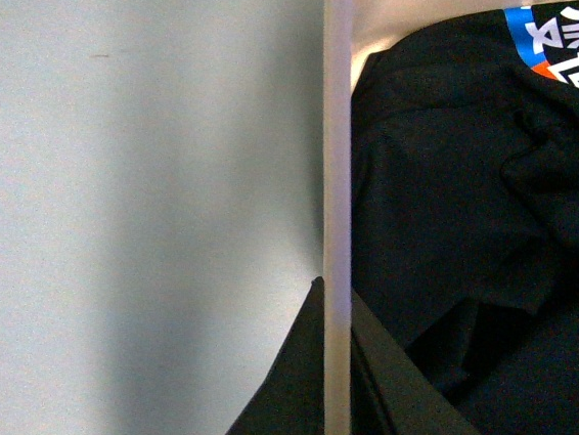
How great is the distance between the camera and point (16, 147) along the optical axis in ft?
1.093

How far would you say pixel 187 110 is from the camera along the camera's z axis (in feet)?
1.026

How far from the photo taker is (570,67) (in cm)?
23.2

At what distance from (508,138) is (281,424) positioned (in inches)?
9.02

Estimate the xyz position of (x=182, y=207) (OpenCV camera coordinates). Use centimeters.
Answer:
(-8.2, -0.8, 31.3)

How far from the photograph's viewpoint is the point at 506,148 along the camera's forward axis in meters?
0.234

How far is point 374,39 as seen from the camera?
237 mm

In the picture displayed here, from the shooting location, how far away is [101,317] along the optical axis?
0.319 m

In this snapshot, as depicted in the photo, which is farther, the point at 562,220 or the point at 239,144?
the point at 239,144

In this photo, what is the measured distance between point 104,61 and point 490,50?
0.901 feet

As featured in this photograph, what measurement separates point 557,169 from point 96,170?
319 mm

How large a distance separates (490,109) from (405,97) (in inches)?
2.06

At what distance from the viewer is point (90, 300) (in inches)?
12.57

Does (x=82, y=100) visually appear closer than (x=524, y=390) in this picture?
No

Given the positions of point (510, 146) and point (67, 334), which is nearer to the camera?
point (510, 146)

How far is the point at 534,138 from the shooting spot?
0.767 feet

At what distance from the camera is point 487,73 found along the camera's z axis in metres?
0.231

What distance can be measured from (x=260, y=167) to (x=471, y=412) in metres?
0.206

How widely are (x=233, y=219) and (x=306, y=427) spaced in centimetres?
25.4

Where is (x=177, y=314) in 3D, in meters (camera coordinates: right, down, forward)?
(-0.086, 0.075, 0.313)

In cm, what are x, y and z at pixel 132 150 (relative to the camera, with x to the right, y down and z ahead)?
(-12.3, -5.2, 31.9)
